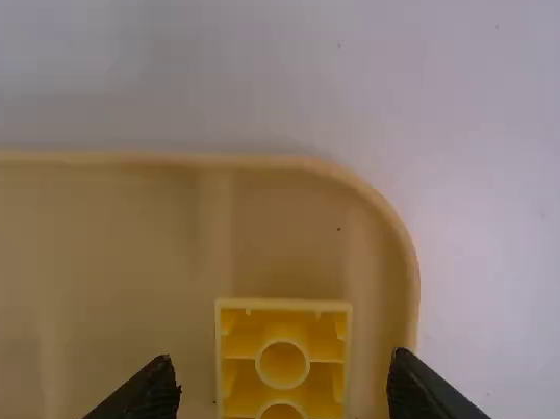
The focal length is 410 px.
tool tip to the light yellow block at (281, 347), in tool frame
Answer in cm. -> That's 0.0cm to the left, 0.4cm up and 0.5cm forward.
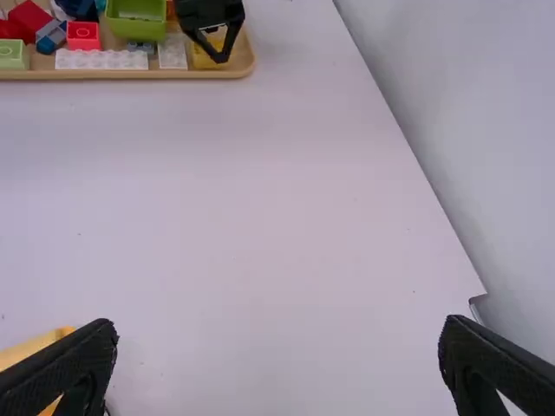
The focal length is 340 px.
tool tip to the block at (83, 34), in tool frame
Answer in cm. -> That's 22.6cm to the left, 8.8cm up and 36.5cm forward.
